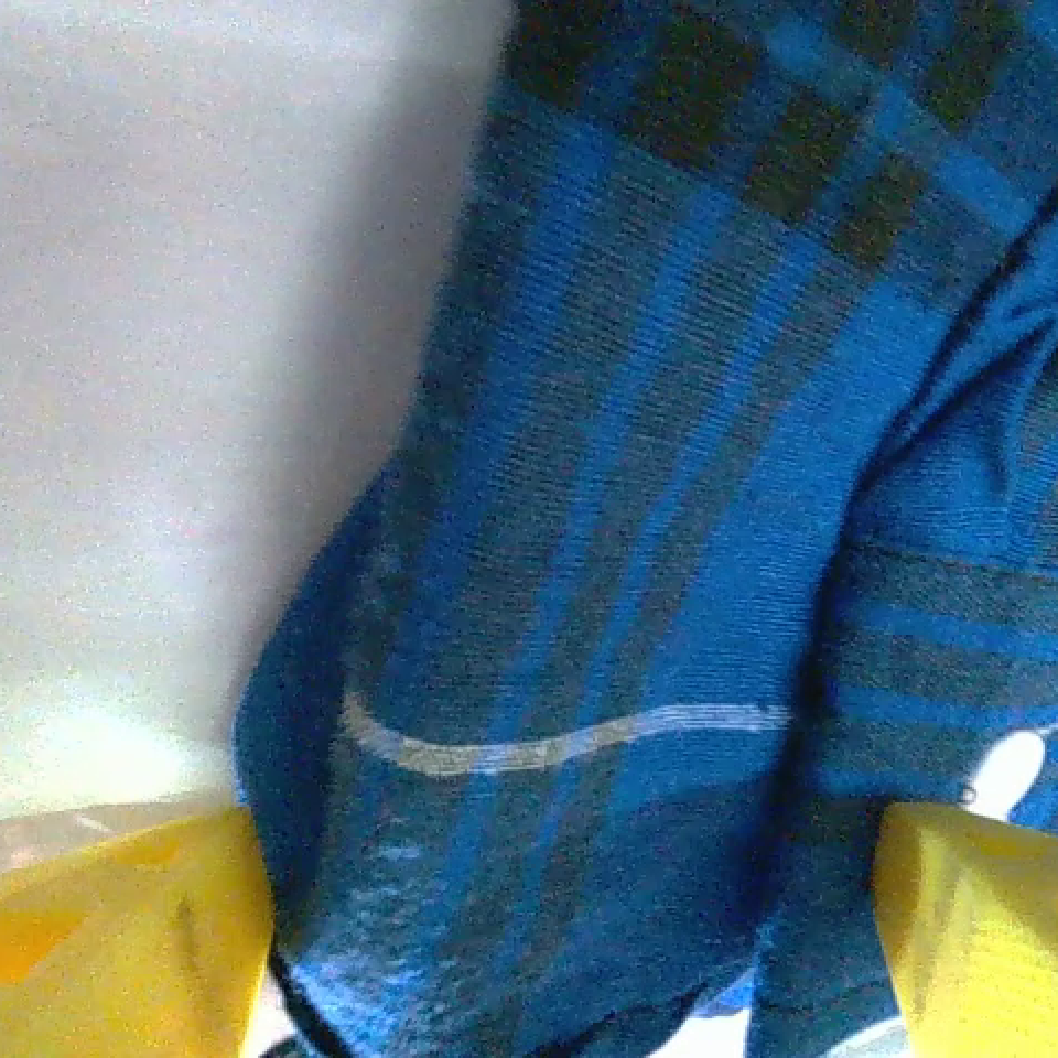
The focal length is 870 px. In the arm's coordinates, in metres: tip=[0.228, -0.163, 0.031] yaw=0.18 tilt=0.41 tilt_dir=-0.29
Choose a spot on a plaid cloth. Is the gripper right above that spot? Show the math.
Plaid cloth: at (829, 461)
Going straight down, the gripper lands at: (573, 850)
Error right in the picture ≈ 0.024 m
Error up in the picture ≈ 0.043 m
Picture right, in the arm's axes = (cos(yaw), sin(yaw)) = (cos(0.18), sin(0.18)) = (0.984, 0.179)
Picture up, in the arm's axes = (-sin(yaw), cos(yaw)) = (-0.179, 0.984)
Move = error right * picture right + error up * picture up = 0.024 * (0.984, 0.179) + 0.043 * (-0.179, 0.984) = (0.016, 0.047) m
New position = tip + move = (0.228, -0.163) + (0.016, 0.047) = (0.244, -0.116) m
Length of the move = sqrt(0.016^2 + 0.047^2) = 0.050 m
Lined up (within 0.02 m)? 0.050 >= 0.02, so no
